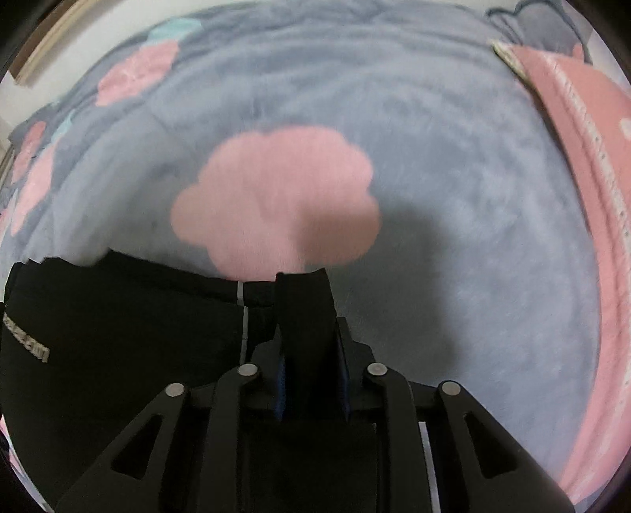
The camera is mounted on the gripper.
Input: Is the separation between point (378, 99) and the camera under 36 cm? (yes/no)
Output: yes
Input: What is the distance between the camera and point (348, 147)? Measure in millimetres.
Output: 171 mm
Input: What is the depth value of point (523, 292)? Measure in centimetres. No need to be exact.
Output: 14 cm
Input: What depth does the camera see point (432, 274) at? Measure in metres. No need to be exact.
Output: 0.14 m
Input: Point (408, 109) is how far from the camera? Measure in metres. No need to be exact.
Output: 0.18 m
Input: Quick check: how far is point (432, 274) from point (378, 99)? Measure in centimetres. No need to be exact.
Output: 17 cm
